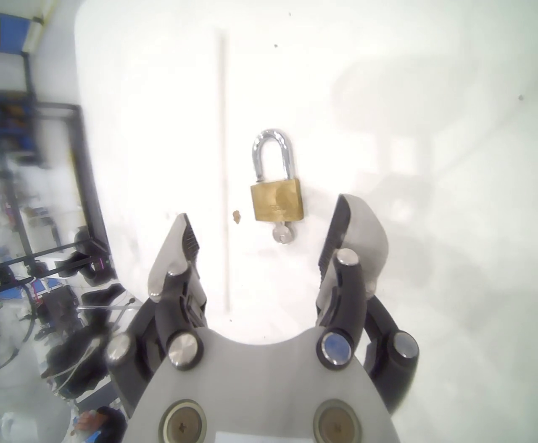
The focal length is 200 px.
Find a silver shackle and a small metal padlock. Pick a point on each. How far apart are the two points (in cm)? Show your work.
Silver shackle: at (266, 134), depth ≈ 16.9 cm
Small metal padlock: at (277, 202), depth ≈ 16.8 cm
Difference in the image plane ≈ 5.8 cm
Depth difference = 16.9 − 16.8 = 0.1 cm
Total distance = √(difference in the image plane² + depth difference²) = √(5.8² + 0.1²) = 5.8 cm
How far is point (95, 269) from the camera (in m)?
2.156
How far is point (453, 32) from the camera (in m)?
0.091
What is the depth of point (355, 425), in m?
0.044
